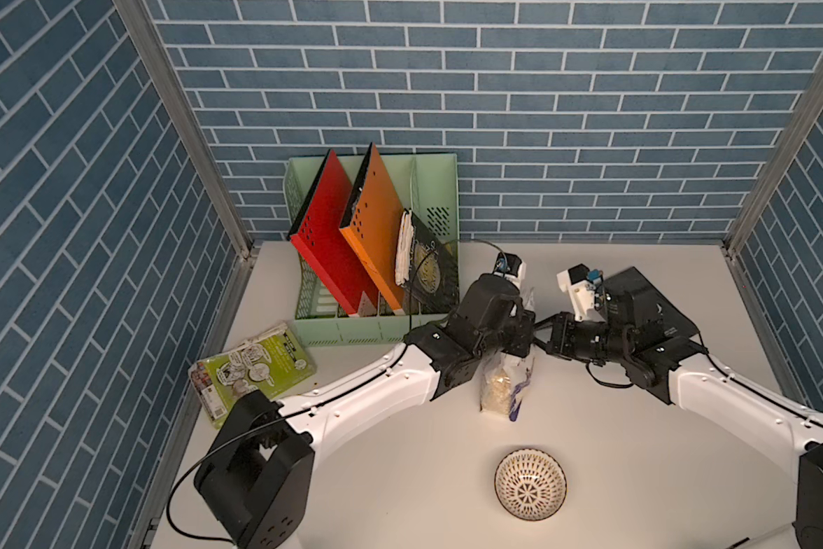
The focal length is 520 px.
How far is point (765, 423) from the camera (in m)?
0.514
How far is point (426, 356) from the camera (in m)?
0.596
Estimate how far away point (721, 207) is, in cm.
120.2
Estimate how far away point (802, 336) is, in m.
1.029
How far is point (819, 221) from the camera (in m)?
0.987
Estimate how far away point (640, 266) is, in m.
1.200
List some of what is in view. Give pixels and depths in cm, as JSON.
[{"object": "mint green file crate", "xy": [425, 185], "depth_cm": 105.6}, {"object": "red perforated divider", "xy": [315, 228], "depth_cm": 86.5}]
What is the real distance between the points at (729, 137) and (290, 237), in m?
0.883
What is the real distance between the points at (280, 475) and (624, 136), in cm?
90.1
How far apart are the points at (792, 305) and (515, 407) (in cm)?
62.5
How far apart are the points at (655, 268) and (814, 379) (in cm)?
38.4
